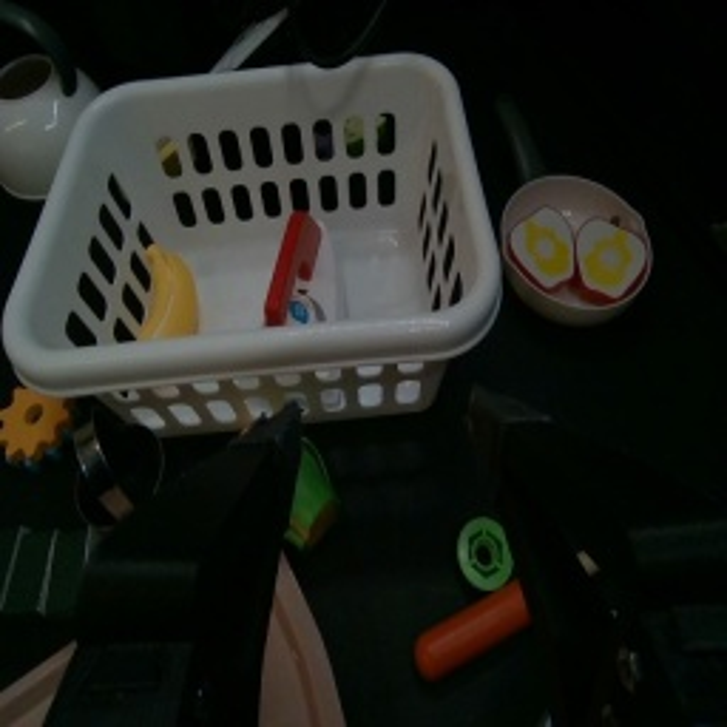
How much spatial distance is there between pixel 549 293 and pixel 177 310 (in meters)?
0.30

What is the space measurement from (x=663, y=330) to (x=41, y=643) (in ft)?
1.60

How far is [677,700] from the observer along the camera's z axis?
6.3 cm

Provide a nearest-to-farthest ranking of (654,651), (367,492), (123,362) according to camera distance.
(654,651), (123,362), (367,492)

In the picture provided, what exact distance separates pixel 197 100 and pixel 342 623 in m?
0.31

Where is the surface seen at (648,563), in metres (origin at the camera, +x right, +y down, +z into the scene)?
(0.045, 0.024, 0.071)

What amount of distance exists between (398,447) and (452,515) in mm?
54

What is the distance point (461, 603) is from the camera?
281mm

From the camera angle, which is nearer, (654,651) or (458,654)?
(654,651)

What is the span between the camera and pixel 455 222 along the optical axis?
29.7cm

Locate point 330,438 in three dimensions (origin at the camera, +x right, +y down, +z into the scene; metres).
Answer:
(-0.026, 0.044, 0.336)

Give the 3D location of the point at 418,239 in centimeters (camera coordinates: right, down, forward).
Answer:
(4.7, -8.1, 39.8)

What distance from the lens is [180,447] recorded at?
1.088 ft

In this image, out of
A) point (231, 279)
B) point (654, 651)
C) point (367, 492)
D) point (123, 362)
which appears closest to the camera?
point (654, 651)

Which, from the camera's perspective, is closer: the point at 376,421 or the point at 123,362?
the point at 123,362

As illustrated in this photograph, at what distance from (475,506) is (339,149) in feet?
0.79

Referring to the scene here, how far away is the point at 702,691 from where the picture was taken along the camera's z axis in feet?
0.21

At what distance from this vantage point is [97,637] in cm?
7.0

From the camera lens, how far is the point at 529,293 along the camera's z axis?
0.36m

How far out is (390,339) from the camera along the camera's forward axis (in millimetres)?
240

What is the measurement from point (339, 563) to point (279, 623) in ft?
0.15

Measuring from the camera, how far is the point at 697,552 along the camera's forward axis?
0.07m

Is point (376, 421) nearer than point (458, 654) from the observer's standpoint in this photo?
No
